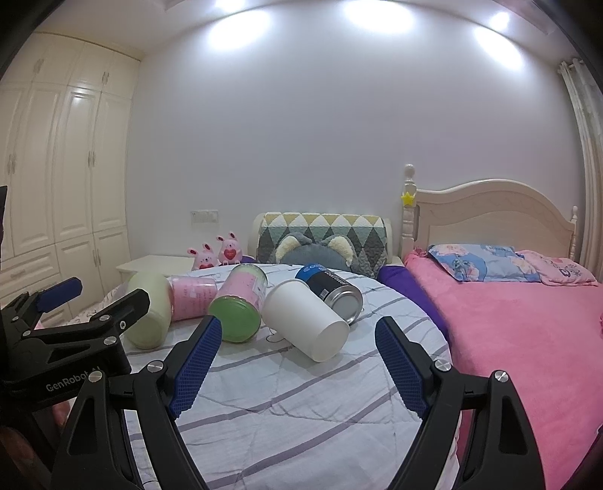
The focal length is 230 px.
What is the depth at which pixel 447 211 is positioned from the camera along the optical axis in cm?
110.8

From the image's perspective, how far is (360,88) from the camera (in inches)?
41.37

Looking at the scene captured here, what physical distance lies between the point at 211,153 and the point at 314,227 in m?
0.86

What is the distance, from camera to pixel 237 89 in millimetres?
1197

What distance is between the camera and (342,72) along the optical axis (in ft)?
3.42

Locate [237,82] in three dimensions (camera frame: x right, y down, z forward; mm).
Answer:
(-397, -1164, 1183)

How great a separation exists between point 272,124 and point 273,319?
130.5 cm

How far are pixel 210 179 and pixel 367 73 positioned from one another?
1.21 meters

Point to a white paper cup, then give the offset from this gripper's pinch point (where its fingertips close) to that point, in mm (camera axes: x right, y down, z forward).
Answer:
[306, 322], offset (8, 28, 98)

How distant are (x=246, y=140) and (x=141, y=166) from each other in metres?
1.00

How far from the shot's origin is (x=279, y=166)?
4.229ft

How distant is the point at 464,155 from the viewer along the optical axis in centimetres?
101.1

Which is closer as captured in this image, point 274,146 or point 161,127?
point 274,146

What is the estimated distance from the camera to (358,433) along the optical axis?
135 millimetres

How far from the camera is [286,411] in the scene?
0.538 feet

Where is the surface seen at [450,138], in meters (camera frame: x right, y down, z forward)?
(0.892, -0.701, 1.006)

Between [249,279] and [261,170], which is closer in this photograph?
[249,279]

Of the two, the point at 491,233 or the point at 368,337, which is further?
the point at 491,233

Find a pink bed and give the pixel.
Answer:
[528,320]

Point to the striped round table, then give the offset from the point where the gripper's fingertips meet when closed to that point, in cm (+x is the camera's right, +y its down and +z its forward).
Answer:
[302,396], offset (0.3, 8.6, 5.3)
